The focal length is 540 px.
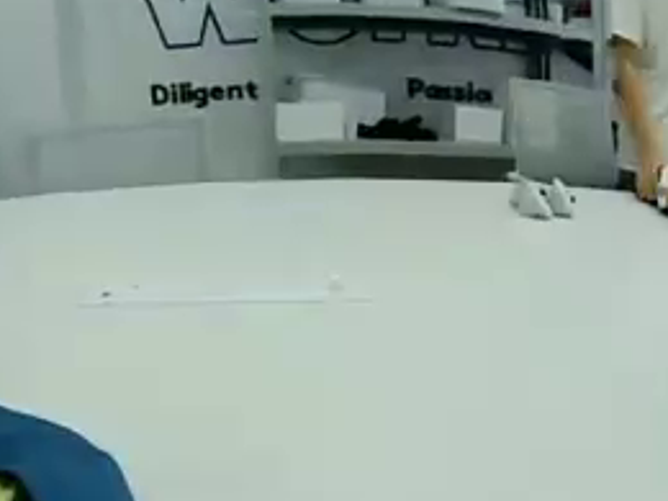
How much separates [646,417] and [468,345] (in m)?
0.157

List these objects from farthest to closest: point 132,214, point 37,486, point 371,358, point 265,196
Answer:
point 265,196 > point 132,214 > point 371,358 > point 37,486

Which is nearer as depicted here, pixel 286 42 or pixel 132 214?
pixel 132 214

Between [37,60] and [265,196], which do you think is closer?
[265,196]

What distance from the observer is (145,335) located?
0.422 meters

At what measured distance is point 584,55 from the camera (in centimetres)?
268.9

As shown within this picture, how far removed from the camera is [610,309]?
505 millimetres

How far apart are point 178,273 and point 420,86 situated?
2.400 metres

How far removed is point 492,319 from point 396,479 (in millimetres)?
235

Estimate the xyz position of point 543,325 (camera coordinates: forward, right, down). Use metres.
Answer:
(0.465, 0.193, 0.061)

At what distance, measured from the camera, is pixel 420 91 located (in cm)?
271.9

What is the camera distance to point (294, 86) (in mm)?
2272

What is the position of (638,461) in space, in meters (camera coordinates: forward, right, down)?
(0.284, 0.199, 0.119)

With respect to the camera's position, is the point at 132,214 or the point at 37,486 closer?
the point at 37,486

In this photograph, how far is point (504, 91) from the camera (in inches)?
91.66

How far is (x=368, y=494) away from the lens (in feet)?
0.852

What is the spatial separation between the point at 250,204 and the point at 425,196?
0.311 meters

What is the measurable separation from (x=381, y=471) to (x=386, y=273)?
1.024 ft

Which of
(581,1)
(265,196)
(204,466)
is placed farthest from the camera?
(581,1)

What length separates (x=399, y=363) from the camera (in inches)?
15.48

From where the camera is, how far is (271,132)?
2039mm

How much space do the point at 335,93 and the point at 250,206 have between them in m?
1.548

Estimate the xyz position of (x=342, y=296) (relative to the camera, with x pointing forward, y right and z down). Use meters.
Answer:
(0.514, 0.009, 0.043)
